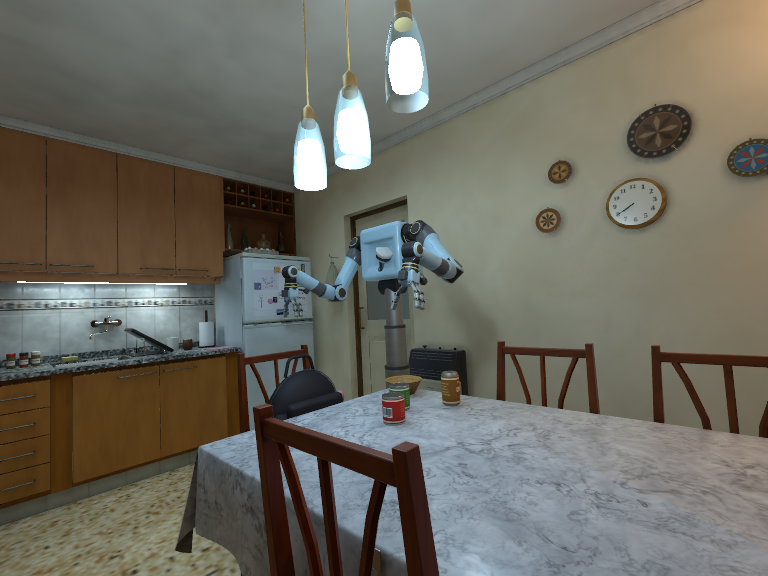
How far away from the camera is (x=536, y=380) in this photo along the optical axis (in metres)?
2.040

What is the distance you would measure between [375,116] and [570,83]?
1203mm

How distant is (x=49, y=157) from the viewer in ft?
7.893

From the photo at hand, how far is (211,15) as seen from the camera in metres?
1.579

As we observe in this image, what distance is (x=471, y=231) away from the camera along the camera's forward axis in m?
2.333

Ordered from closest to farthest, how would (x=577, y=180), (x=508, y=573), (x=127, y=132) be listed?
(x=508, y=573)
(x=577, y=180)
(x=127, y=132)

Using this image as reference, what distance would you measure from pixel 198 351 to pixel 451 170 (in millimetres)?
2368

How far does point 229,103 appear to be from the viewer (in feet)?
7.356

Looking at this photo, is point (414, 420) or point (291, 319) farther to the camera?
point (291, 319)

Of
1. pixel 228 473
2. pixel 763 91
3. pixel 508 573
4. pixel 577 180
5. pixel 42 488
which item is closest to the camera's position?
pixel 508 573

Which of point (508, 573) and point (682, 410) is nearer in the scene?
point (508, 573)

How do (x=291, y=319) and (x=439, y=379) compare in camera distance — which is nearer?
(x=439, y=379)

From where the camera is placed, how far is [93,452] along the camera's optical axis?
7.484 feet

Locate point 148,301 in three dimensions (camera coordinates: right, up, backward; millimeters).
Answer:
(-2008, -115, -3047)

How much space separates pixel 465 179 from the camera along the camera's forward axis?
93.14 inches

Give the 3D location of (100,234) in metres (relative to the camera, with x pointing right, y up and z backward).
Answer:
(-2.042, 0.385, -2.573)

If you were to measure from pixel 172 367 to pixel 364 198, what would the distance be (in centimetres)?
198.3

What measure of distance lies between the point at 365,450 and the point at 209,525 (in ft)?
2.613

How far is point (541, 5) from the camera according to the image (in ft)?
5.297

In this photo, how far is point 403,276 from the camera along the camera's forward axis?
1.302m

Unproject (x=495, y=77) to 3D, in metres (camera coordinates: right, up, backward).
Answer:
(0.660, 1.247, -2.116)

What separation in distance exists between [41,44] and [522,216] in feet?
8.462

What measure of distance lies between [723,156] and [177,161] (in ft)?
11.518
